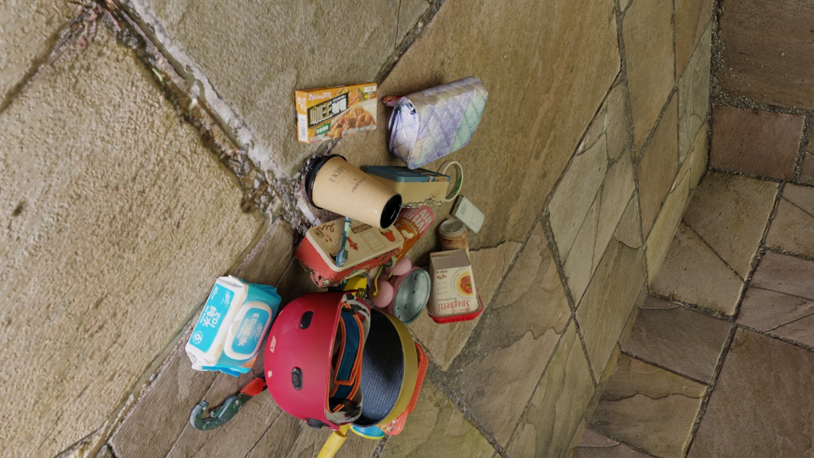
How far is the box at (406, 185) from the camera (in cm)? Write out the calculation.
Opposite edges: (361, 169), (450, 178)
Actual size across the view ≈ 15.9 cm
Size in the image = sqrt((450 - 361)^2 + (178 - 169)^2) = 89 px
Focal length ≈ 580 px
Distance = focal length * actual size / size in the image = 580 * 15.9 / 89 = 103.6 cm
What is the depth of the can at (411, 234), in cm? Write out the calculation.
Opposite edges: (433, 210), (385, 265)
Actual size across the view ≈ 13.6 cm
Size in the image = sqrt((433 - 385)^2 + (265 - 210)^2) = 73 px
Distance = focal length * actual size / size in the image = 580 * 13.6 / 73 = 108.1 cm
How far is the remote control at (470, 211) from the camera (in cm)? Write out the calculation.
Opposite edges: (454, 203), (482, 225)
Actual size across the view ≈ 7.9 cm
Size in the image = sqrt((482 - 454)^2 + (225 - 203)^2) = 36 px
Distance = focal length * actual size / size in the image = 580 * 7.9 / 36 = 127.3 cm
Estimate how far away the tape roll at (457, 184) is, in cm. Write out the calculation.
Opposite edges: (447, 161), (454, 198)
Actual size across the view ≈ 7.9 cm
Size in the image = sqrt((454 - 447)^2 + (198 - 161)^2) = 38 px
Distance = focal length * actual size / size in the image = 580 * 7.9 / 38 = 120.6 cm
